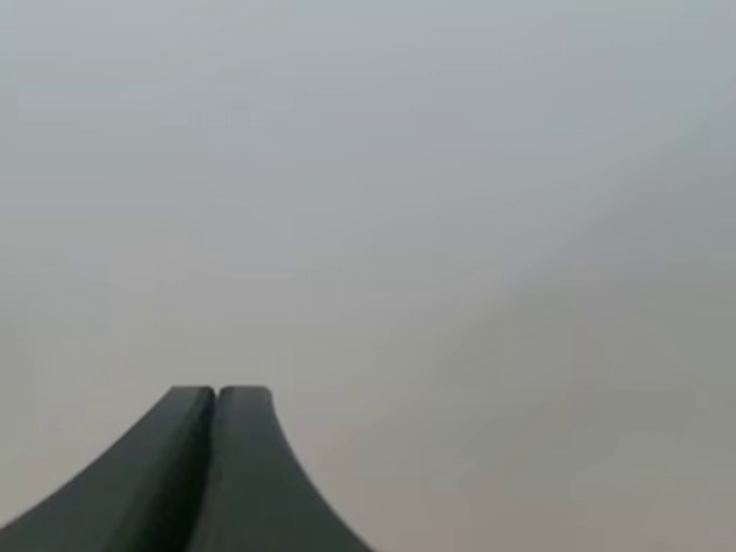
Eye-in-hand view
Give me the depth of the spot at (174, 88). About 0.448 m.
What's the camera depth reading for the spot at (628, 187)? About 0.503 m.
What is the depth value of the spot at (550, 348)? About 0.528 m.
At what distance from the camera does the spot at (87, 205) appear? About 0.465 m.
